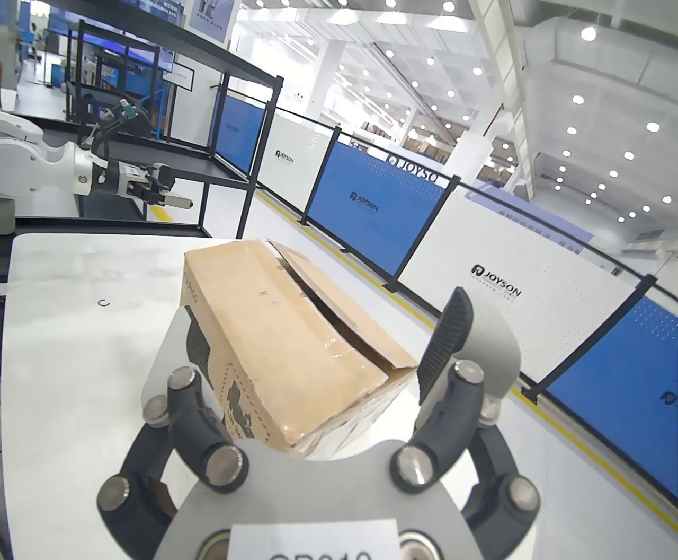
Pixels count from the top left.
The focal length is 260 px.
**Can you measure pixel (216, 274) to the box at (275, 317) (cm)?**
About 10.7 centimetres.

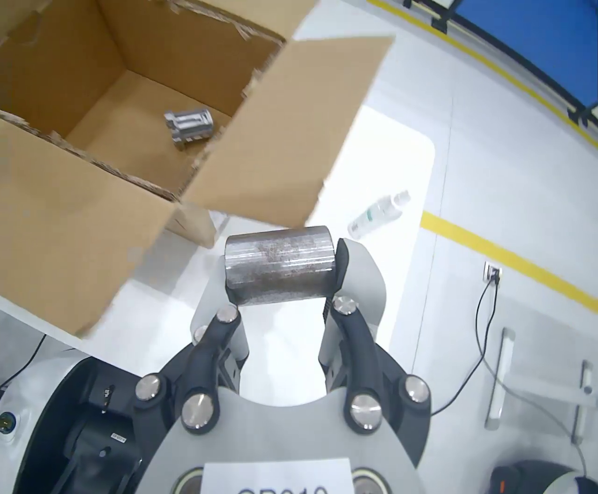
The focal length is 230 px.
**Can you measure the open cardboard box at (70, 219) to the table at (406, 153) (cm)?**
About 52.5 centimetres.

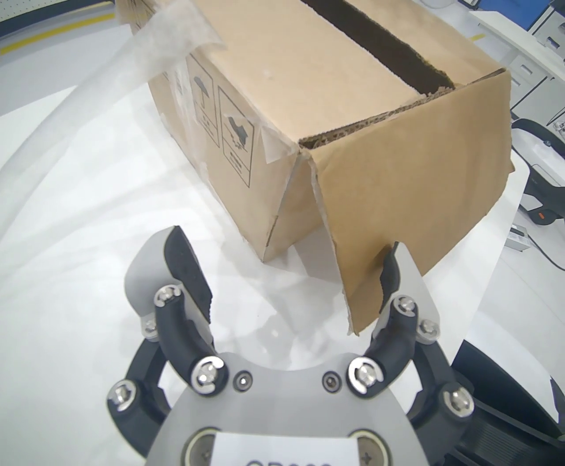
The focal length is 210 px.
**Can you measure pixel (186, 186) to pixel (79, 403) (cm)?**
About 22.3 centimetres.

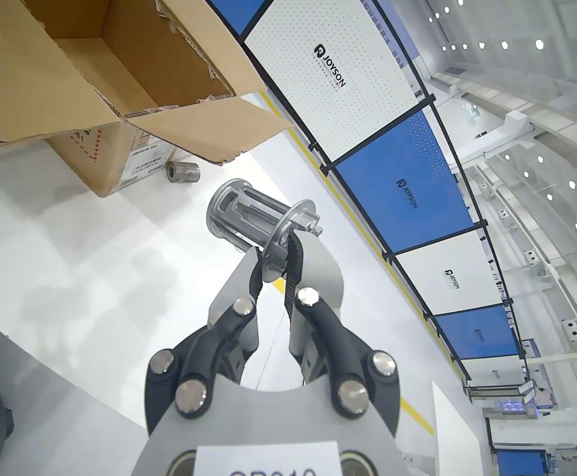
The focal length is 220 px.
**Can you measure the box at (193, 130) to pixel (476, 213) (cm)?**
About 296.7 centimetres.

